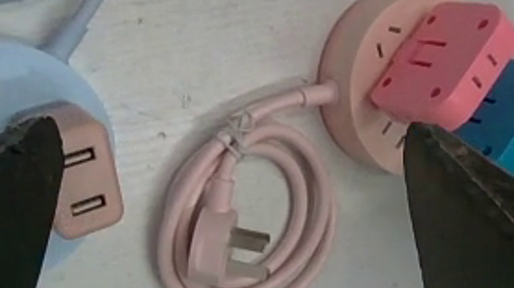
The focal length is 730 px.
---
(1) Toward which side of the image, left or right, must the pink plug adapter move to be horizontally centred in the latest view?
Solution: left
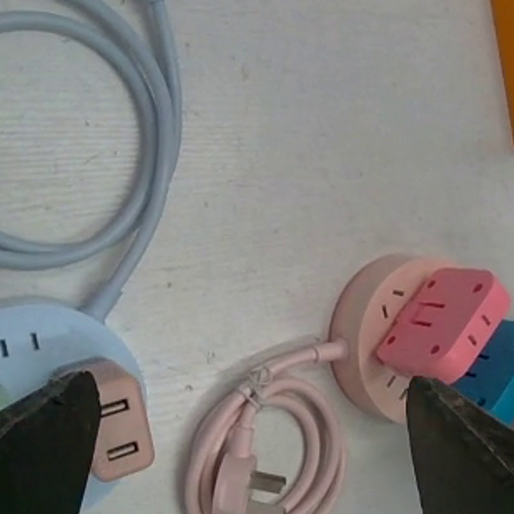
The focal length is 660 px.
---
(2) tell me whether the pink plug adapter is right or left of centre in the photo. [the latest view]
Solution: right
